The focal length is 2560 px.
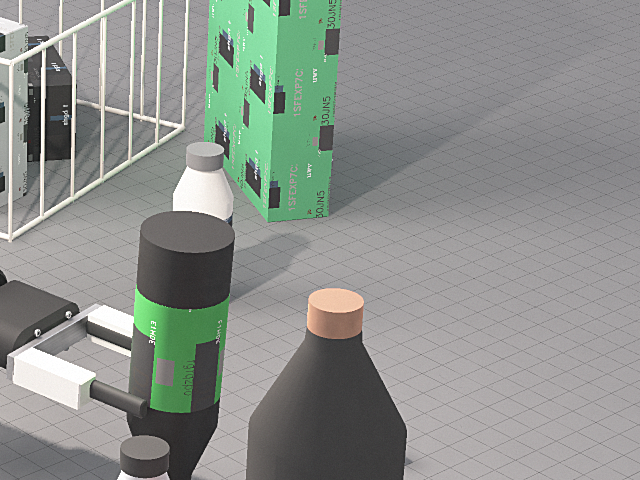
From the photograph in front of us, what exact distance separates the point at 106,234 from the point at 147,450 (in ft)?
2.13

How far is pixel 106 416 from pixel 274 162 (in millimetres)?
387

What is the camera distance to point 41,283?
82.52 inches

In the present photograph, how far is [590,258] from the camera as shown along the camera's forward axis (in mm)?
2201

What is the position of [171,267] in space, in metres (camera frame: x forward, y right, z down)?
(1.597, -0.093, 0.017)

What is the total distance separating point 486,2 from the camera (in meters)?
2.80

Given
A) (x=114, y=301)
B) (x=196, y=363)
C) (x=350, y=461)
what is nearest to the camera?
(x=350, y=461)

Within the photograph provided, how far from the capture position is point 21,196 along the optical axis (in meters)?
2.25

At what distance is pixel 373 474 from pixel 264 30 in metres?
0.86

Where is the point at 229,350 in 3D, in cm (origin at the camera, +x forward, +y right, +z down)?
(200.6, -7.1, 8.7)

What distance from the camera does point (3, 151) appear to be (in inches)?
86.98

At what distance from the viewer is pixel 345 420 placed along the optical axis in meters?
1.38

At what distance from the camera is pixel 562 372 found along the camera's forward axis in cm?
200.3

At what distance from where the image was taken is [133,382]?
1.65 metres

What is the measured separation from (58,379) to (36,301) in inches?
3.52

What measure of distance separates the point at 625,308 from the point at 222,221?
577mm

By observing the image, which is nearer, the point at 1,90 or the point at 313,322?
the point at 313,322

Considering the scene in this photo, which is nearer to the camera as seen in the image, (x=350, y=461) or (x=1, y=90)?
(x=350, y=461)

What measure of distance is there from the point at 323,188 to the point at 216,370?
60.8cm

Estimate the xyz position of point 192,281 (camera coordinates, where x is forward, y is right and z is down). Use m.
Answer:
(1.601, -0.080, 0.026)

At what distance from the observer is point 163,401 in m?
1.64

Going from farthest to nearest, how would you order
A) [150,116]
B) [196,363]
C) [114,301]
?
1. [150,116]
2. [114,301]
3. [196,363]

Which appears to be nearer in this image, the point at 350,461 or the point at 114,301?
the point at 350,461
